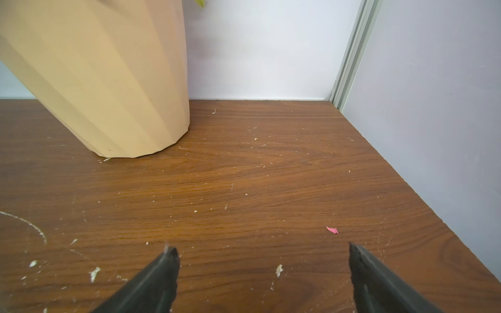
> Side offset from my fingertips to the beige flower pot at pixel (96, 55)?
15.7 cm to the left
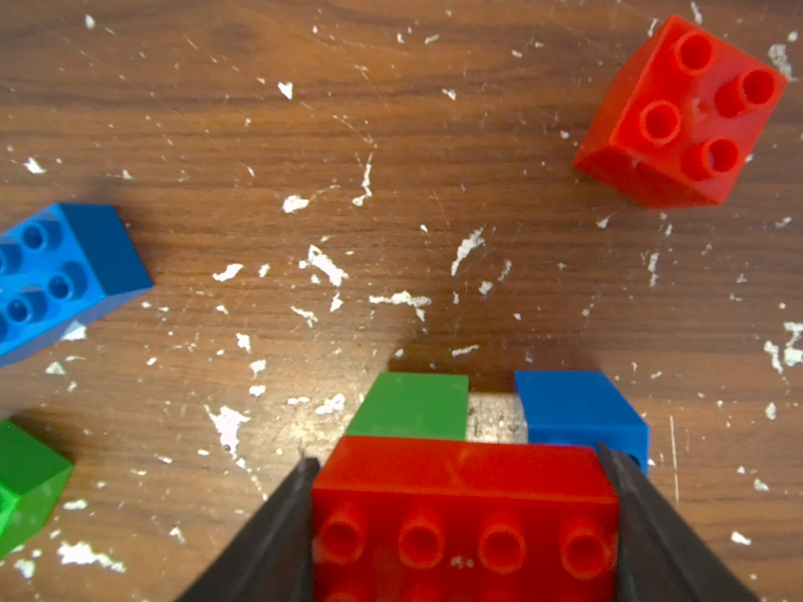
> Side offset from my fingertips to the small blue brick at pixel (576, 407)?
3.6 cm to the right
